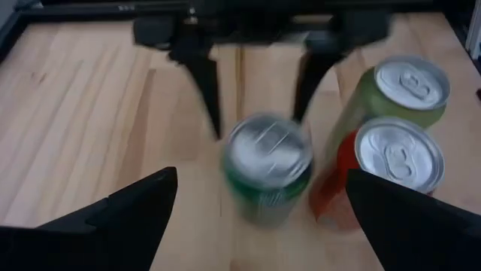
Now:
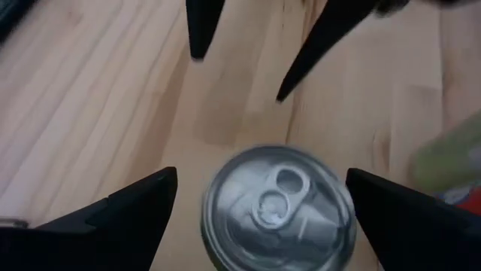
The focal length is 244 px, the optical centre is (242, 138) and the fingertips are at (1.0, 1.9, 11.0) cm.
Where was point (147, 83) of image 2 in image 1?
[116, 123]
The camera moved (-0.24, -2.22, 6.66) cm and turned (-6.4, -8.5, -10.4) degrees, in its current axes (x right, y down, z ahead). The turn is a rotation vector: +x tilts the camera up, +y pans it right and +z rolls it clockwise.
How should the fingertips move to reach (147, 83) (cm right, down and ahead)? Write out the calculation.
Same point in image 1: (116, 123)
Lens distortion: small, but the shift is too small to rely on once the turn is undone
Estimated depth: about 27.4 cm
Right of the camera = (x - centre x) * depth / focal length = (147 - 242) * 27.4 / 244 = -10.7 cm
Down from the camera = (y - centre y) * depth / focal length = (83 - 138) * 27.4 / 244 = -6.2 cm
From the fingertips = (right, down, depth) - fingertips = (-10.7, -6.2, 27.4) - (1.0, 1.9, 11.0) = (-11.7, -8.1, 16.4) cm
Between the fingers? no
